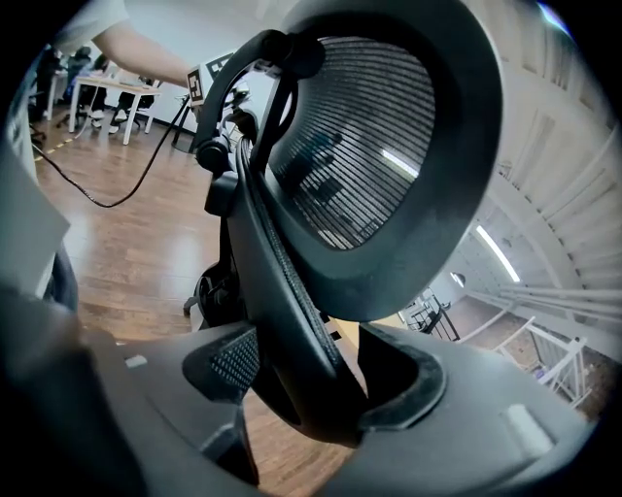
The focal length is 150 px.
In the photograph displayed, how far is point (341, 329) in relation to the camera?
507mm

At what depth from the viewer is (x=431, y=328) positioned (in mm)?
1858
